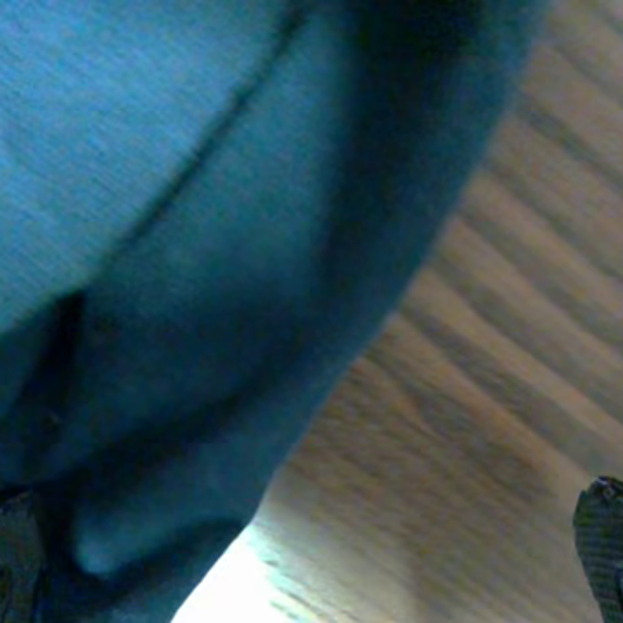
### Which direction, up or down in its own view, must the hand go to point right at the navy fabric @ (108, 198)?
up

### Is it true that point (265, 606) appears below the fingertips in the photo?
yes

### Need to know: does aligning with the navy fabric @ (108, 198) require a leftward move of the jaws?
yes

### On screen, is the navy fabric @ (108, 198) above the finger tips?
yes

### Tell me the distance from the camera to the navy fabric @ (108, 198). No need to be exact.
9cm

